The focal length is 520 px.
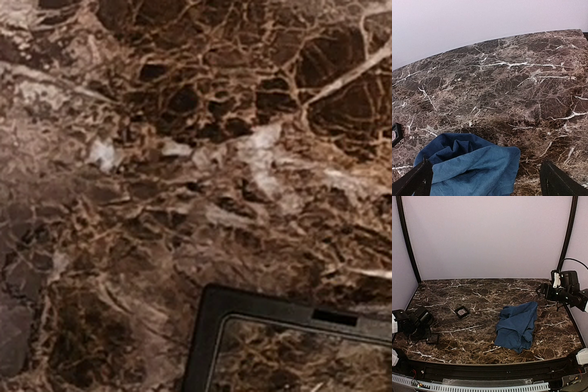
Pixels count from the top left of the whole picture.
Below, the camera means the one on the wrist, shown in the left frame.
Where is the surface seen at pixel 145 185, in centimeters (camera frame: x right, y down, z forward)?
(-1.3, -0.3, 14.0)

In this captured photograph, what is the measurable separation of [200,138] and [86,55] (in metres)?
0.040

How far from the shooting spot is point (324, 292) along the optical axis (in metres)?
0.138

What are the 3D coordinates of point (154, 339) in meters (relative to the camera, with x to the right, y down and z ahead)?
(-0.011, 0.038, 0.136)

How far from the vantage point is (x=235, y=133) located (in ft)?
0.462

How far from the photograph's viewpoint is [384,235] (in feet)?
0.456

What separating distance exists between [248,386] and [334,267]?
0.131 ft

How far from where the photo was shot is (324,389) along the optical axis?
13.3cm

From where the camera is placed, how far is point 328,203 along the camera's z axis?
14.0 cm

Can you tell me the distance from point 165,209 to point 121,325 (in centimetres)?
3.3

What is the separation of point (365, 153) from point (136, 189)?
2.51 inches

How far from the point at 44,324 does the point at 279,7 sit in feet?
0.365

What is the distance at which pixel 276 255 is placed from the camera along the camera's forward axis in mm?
138

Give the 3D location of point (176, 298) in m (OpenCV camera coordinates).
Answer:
(-0.005, 0.027, 0.137)

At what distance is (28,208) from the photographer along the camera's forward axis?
13.9 cm

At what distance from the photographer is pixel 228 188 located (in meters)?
0.140

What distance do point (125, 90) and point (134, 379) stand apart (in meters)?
0.079

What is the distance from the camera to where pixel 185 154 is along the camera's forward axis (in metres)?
0.140
